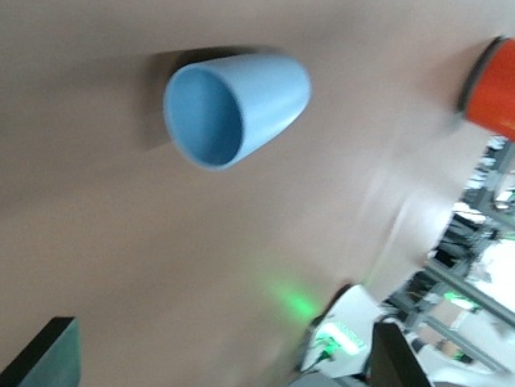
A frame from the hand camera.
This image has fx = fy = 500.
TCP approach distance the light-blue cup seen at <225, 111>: 9.4 in
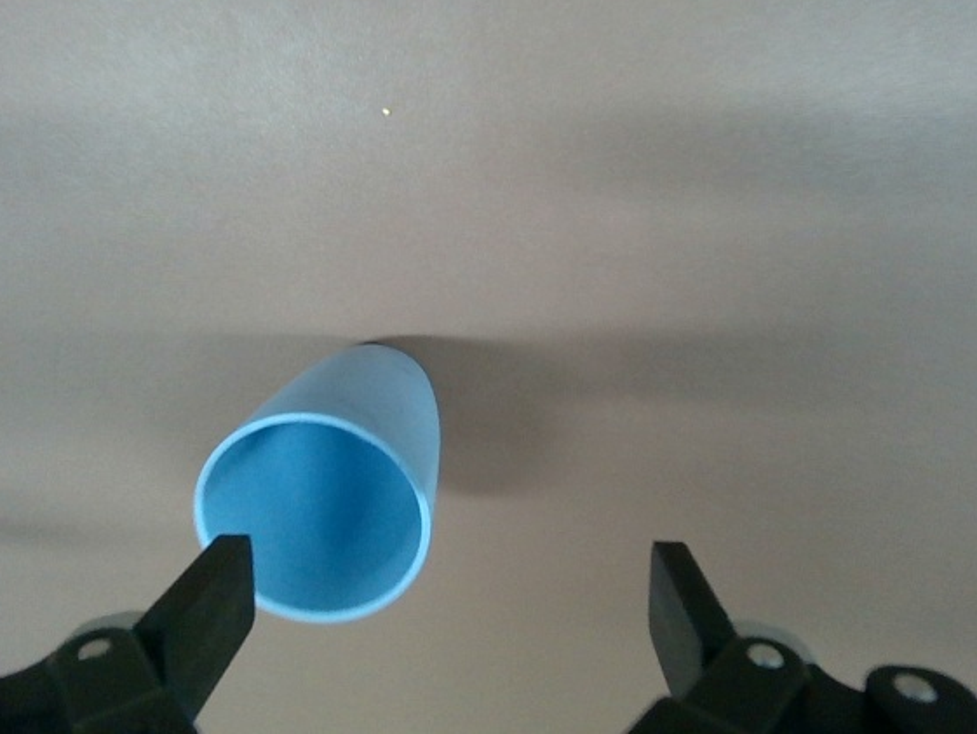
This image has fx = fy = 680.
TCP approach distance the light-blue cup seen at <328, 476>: 5.3 in
